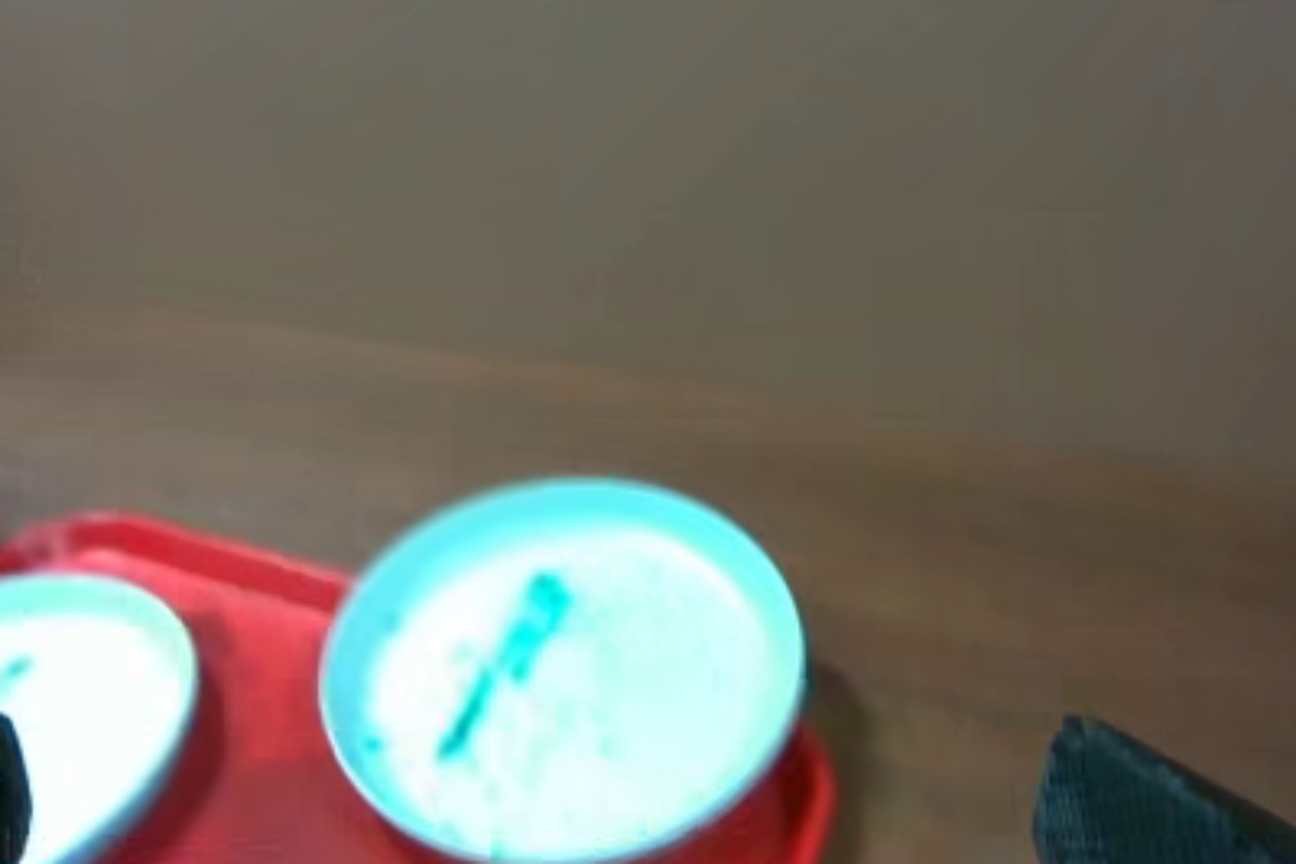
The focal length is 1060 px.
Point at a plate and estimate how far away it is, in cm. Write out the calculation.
Pixel: (560, 667)
Endpoints: (323, 673), (803, 673)
Size in pixels = 803 − 323 = 480 px
Actual size ≈ 18.1 cm
Distance = focal length × actual size ÷ size in pixels = 1060 × 18.1 ÷ 480 = 40.0 cm
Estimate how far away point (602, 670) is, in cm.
40.9
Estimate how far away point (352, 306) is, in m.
0.748
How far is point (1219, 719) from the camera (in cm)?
39.1
